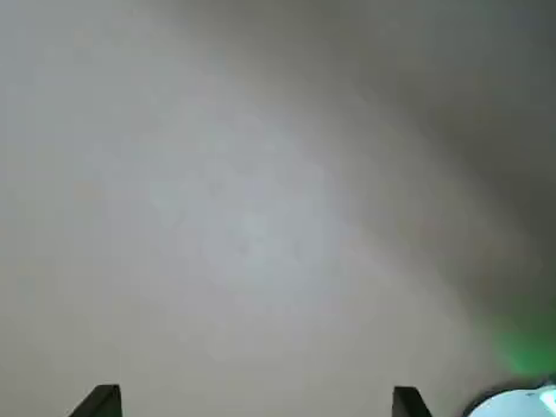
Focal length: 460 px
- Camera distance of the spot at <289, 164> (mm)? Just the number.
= 498
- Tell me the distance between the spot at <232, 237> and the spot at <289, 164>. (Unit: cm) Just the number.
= 10.2
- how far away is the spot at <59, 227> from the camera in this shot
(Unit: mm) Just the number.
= 492
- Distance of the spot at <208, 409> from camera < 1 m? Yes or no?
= yes
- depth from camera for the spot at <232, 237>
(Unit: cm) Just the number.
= 51.5
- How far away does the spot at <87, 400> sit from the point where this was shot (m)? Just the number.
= 0.124
